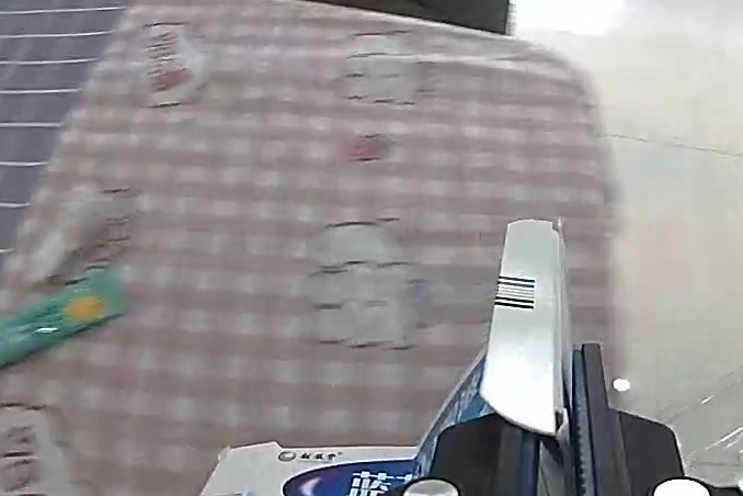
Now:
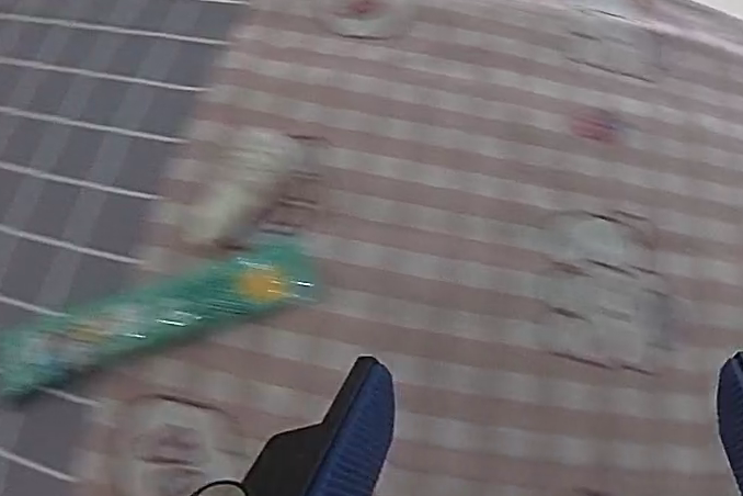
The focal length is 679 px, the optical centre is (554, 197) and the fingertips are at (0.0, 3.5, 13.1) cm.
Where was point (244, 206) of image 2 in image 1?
[70, 249]
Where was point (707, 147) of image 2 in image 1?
[470, 152]
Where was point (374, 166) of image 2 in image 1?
[173, 205]
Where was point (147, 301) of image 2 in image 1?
out of view
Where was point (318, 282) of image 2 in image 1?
[125, 302]
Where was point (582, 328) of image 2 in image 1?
[342, 317]
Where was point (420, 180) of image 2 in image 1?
[210, 212]
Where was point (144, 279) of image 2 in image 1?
out of view
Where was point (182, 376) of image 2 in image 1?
[24, 387]
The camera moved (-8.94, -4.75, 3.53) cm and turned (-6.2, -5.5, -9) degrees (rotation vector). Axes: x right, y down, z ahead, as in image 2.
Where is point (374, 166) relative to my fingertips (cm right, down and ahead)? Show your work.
Match in image 1: (173, 205)
Lens distortion: too large to triangulate
Estimated depth ≈ 31.2 cm
Right of the camera ≈ -8.5 cm
Down from the camera ≈ -1.5 cm
From the fingertips = (right, down, depth) − fingertips = (-8.5, -1.5, 31.2) − (0.0, 3.5, 13.1) = (-8.5, -5.0, 18.1) cm
If I closed now, would that point be between the fingertips? no
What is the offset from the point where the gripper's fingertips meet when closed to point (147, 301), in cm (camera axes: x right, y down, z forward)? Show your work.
Match in image 1: out of view, so can't triangulate
Estimated depth ≈ 24.4 cm
Right of the camera ≈ -17.0 cm
Down from the camera ≈ 4.4 cm
From the fingertips = (right, down, depth) − fingertips = (-17.0, 4.4, 24.4) − (0.0, 3.5, 13.1) = (-17.0, 0.9, 11.3) cm
If I closed now, would that point be between the fingertips? no
